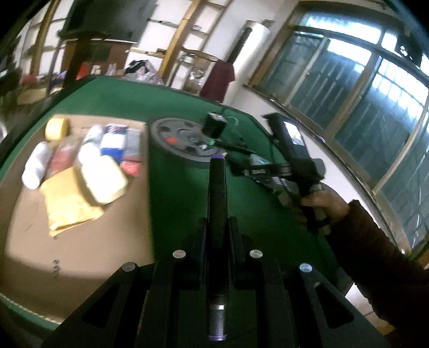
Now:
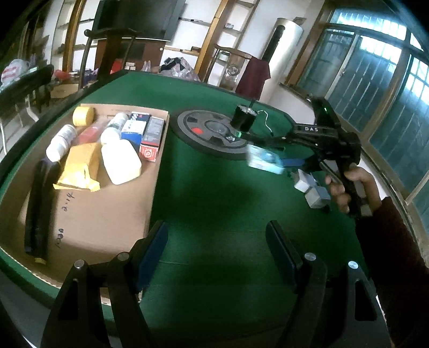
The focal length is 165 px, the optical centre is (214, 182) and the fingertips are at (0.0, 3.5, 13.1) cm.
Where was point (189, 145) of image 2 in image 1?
[166, 156]
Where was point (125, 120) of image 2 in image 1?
[102, 134]
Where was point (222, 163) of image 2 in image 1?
[198, 173]
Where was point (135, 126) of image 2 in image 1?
[113, 141]
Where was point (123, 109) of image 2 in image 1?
[98, 121]
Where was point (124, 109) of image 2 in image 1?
[99, 120]
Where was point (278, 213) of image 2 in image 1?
[253, 216]
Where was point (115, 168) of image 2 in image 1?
[100, 188]
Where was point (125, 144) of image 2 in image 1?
[106, 162]
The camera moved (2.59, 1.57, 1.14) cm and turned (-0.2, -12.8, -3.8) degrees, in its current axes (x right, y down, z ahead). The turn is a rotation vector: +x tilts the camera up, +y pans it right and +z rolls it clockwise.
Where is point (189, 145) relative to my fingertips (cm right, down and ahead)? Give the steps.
Match in image 1: (166, 156)
Lens distortion: too large to triangulate
Estimated depth ≈ 29.1 cm
Right of the camera ≈ -4.6 cm
Down from the camera ≈ -6.7 cm
From the fingertips = (right, down, depth) - fingertips = (-4.6, -6.7, 29.1) - (0.0, 3.5, 13.1) = (-4.6, -10.2, 16.0) cm
Between the fingers? no
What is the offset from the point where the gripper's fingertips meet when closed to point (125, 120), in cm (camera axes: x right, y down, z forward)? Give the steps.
Match in image 1: (102, 134)
Lens distortion: too large to triangulate
Estimated depth ≈ 22.9 cm
Right of the camera ≈ -14.8 cm
Down from the camera ≈ -10.2 cm
From the fingertips = (right, down, depth) - fingertips = (-14.8, -10.2, 22.9) - (0.0, 3.5, 13.1) = (-14.8, -13.7, 9.8) cm
Between the fingers? no
